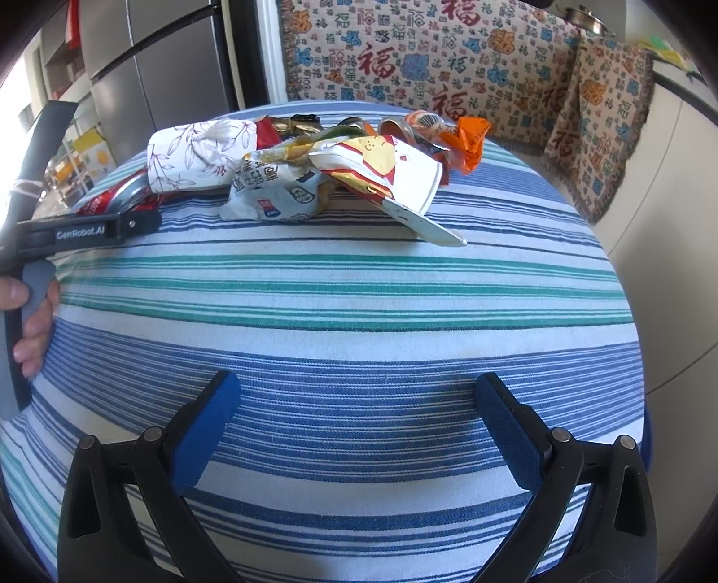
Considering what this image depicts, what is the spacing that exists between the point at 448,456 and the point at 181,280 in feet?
0.54

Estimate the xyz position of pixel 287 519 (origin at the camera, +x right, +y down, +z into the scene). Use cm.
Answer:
(-2.5, 8.2, 7.4)

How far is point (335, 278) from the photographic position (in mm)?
141

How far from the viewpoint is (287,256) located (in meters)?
0.15

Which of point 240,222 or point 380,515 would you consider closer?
point 380,515

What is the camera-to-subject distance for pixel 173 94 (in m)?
0.64

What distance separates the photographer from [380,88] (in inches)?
26.73

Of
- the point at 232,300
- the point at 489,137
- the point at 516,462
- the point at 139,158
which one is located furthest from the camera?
the point at 489,137

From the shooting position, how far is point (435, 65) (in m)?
0.58

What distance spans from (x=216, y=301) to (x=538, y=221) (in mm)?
228

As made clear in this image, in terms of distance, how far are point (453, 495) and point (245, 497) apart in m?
0.08

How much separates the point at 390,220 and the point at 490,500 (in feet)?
0.53

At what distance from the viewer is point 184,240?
163 millimetres

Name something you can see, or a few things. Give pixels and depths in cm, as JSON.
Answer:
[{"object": "torn white cup", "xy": [395, 180], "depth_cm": 13.0}, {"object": "floral paper cup", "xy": [198, 157], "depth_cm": 14.0}, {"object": "worktop", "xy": [359, 314], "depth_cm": 12.8}]

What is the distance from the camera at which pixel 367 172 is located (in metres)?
0.12

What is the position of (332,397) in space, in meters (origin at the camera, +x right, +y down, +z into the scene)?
(-0.010, 0.040, 0.105)

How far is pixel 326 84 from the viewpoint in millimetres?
684

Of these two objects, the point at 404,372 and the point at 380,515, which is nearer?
the point at 380,515
